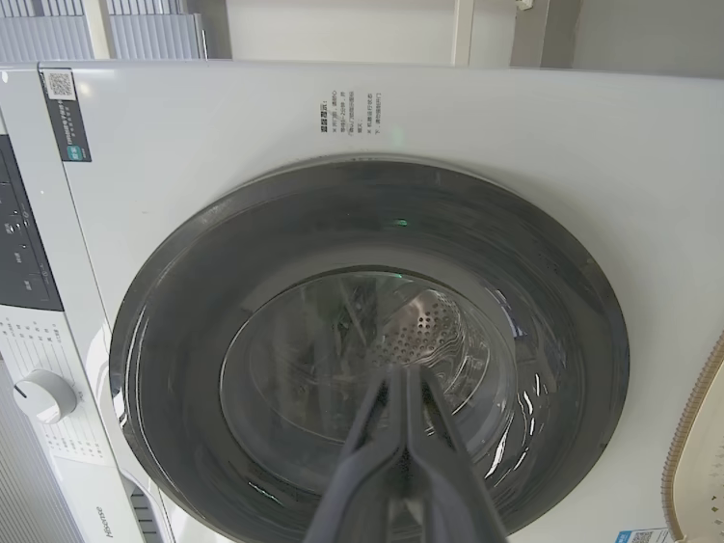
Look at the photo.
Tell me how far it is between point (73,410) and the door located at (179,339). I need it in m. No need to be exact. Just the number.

0.18

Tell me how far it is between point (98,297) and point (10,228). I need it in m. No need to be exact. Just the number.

0.09

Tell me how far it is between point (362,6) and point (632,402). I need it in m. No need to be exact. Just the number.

1.02

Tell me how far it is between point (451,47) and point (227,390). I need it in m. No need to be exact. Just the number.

0.99

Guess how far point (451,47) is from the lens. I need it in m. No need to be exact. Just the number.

1.14

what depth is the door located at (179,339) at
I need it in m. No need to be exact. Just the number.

0.40

